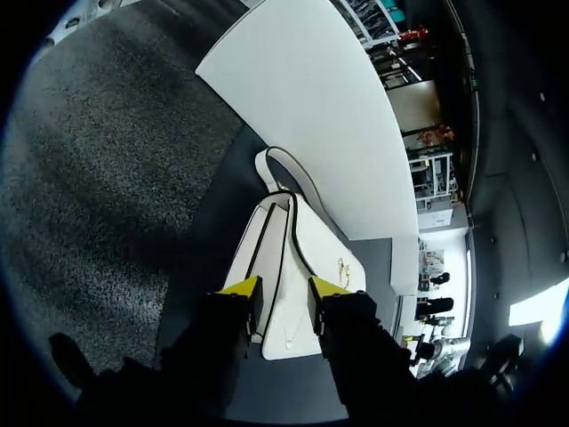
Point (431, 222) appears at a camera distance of 3.919 meters.
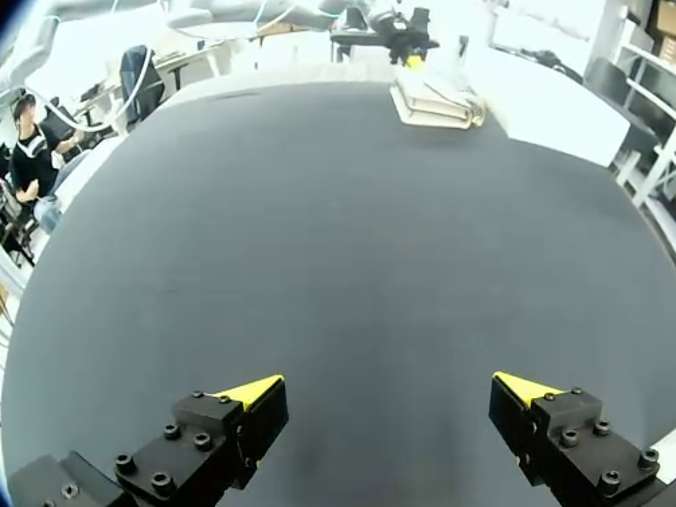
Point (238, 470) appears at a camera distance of 0.066 meters.
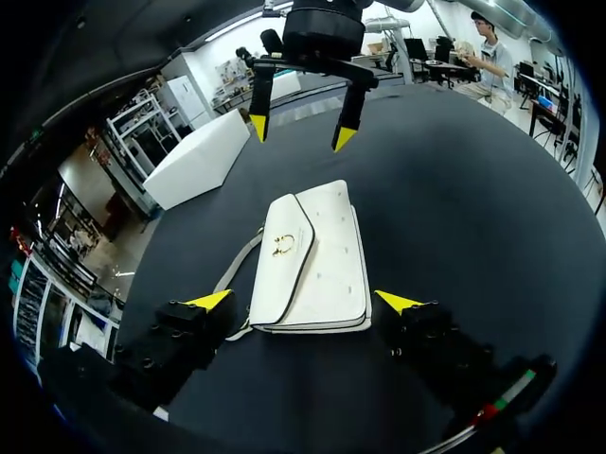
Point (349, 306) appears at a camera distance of 0.175 meters.
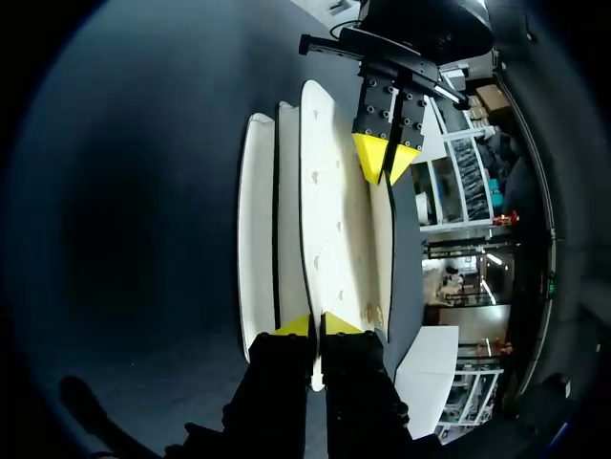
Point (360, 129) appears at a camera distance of 0.125 meters.
